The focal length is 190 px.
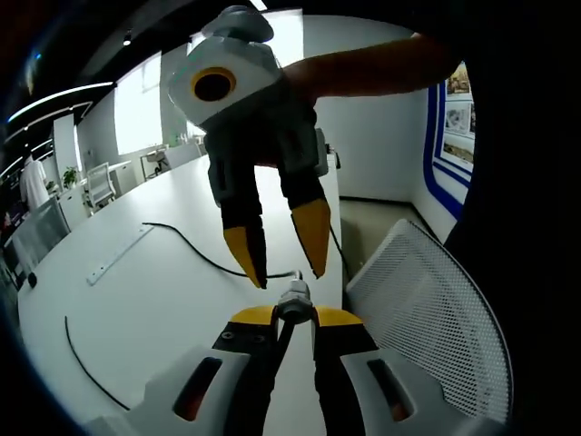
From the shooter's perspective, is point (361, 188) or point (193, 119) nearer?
point (193, 119)

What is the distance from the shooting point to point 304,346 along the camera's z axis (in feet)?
0.759

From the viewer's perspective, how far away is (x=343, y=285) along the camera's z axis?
1.121ft

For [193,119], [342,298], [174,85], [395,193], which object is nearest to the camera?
[174,85]

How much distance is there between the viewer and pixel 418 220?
2109 mm

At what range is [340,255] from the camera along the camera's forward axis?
0.406m

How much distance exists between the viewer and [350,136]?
6.983ft

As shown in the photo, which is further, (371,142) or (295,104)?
(371,142)

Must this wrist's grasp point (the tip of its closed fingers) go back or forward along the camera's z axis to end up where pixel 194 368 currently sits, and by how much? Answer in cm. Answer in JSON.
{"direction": "back", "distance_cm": 7.2}

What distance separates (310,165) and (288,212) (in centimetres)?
46.5

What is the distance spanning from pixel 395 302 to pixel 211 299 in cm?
29.5

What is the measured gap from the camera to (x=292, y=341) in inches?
9.43

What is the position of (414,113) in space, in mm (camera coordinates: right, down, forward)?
(1487, -1330, 1761)

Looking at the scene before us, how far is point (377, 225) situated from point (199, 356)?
2.224 meters

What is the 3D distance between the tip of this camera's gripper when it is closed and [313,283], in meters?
0.234

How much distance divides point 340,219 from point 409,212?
3.531 ft

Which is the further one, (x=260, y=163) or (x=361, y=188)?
(x=361, y=188)

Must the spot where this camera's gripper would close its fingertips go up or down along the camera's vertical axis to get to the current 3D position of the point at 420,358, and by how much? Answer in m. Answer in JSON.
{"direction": "down", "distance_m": 0.095}

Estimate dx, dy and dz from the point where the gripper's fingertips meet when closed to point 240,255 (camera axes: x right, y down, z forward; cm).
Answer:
(-4.3, -3.3, 1.8)

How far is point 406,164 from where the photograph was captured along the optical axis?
2124 mm

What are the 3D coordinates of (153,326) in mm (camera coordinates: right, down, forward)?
(-240, 181, 226)

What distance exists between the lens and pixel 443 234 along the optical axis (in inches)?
60.79

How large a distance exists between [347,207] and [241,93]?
8.011ft

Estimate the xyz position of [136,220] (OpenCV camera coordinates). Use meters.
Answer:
(-0.586, -0.001, 0.540)

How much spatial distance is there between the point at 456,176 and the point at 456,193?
0.150 m

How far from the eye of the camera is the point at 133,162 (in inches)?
103.55

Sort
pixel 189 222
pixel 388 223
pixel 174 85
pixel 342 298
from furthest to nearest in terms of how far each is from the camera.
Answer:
1. pixel 388 223
2. pixel 189 222
3. pixel 342 298
4. pixel 174 85
